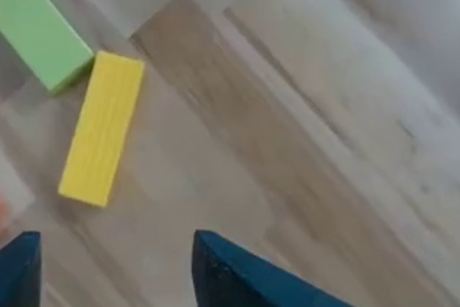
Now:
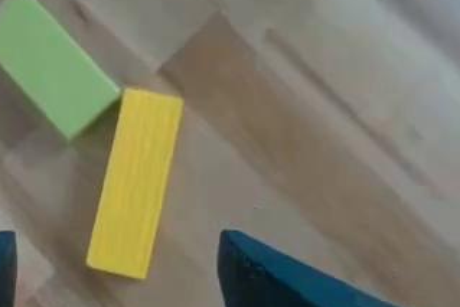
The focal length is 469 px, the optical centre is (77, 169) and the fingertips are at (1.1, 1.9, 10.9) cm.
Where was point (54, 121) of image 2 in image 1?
[40, 78]
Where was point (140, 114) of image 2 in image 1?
[108, 74]
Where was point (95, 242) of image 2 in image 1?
[67, 176]
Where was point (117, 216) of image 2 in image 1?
[85, 157]
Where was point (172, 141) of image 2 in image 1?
[133, 98]
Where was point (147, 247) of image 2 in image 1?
[108, 181]
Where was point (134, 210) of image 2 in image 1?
[98, 151]
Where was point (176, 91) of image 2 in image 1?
[143, 55]
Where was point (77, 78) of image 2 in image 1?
[59, 43]
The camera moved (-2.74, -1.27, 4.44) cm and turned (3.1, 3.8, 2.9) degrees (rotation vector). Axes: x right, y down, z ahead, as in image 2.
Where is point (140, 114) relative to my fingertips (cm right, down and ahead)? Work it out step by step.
Match in image 1: (108, 74)
Lens distortion: small
Corrected for the turn = (108, 74) rotated by (-3.1, -3.8, -2.9) degrees = (73, 100)
Disparity in x = 73 − 140 = -67 px
Pixels from centre = 73 − 77 = -4 px
Depth = (focal length × move right − pixels from centre × move ahead) / disparity = (469 × (-2.74) − (-4) × 4.44) / (-67) = (-1285.06 − (-17.76)) / (-67) = -1267.3 / (-67) = 18.9 cm
Right of the camera = (x − centre x) × depth / focal length = (140 − 77) × 18.9 / 469 = 2.5 cm
Down from the camera = (y − centre y) × depth / focal length = (114 − 169) × 18.9 / 469 = -2.2 cm
From the fingertips = (right, down, depth) − fingertips = (2.5, -2.2, 18.9) − (1.1, 1.9, 10.9) = (1.4, -4.1, 8.0) cm
Between the fingers? no
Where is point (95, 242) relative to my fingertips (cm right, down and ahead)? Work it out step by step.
Match in image 1: (67, 176)
Lens distortion: small
Corrected for the turn = (67, 176) rotated by (-3.1, -3.8, -2.9) degrees = (37, 203)
Disparity in x = 37 − 95 = -58 px
Pixels from centre = 37 − 77 = -40 px
Depth = (focal length × move right − pixels from centre × move ahead) / disparity = (469 × (-2.74) − (-40) × 4.44) / (-58) = (-1285.06 − (-177.6)) / (-58) = -1107.46 / (-58) = 19.1 cm
Right of the camera = (x − centre x) × depth / focal length = (95 − 77) × 19.1 / 469 = 0.7 cm
Down from the camera = (y − centre y) × depth / focal length = (242 − 169) × 19.1 / 469 = 3.0 cm
From the fingertips = (right, down, depth) − fingertips = (0.7, 3.0, 19.1) − (1.1, 1.9, 10.9) = (-0.4, 1.1, 8.2) cm
Between the fingers? no
